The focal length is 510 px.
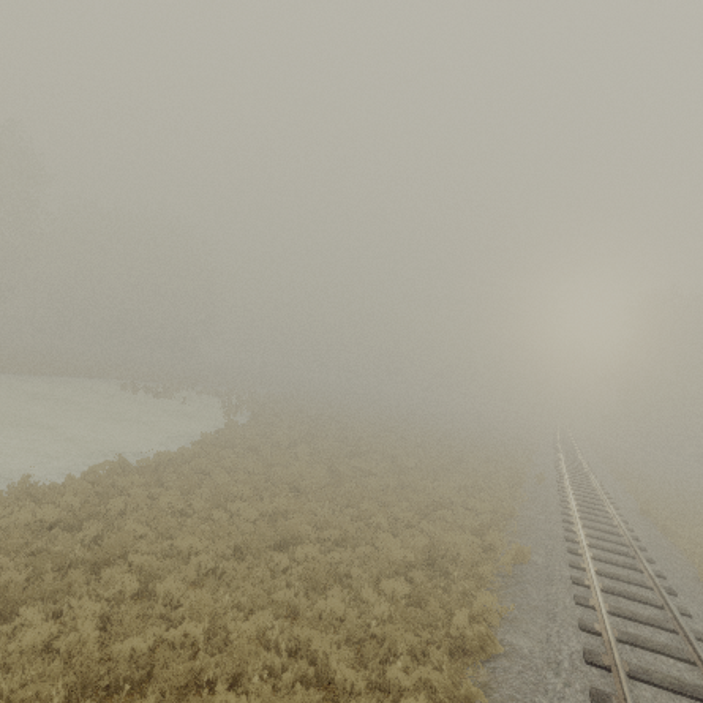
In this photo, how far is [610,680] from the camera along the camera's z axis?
747 centimetres

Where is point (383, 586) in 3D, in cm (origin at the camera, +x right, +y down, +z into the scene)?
(67, 473, 1005)

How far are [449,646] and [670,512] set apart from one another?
21.1 m

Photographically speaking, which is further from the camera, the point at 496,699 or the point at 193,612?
the point at 193,612

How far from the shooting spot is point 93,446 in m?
20.6

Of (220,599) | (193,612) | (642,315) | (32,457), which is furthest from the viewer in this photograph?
(642,315)

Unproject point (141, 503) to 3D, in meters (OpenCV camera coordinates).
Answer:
(-5.02, 3.71, 12.72)

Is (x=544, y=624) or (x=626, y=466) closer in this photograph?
(x=544, y=624)

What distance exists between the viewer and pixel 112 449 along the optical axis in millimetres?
20413

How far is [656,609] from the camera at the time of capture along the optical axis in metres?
10.5

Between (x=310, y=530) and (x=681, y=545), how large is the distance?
13555mm

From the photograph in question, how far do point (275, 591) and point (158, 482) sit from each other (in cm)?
682

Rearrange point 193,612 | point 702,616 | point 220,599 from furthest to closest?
point 702,616, point 220,599, point 193,612

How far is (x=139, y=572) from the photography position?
9.94m

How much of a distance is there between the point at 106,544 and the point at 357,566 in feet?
17.1

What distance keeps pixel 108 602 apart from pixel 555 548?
439 inches

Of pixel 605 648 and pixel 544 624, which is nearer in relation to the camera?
pixel 605 648

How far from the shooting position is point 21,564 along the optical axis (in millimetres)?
8969

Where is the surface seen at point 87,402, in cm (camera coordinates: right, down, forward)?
(-1529, 303, 3108)
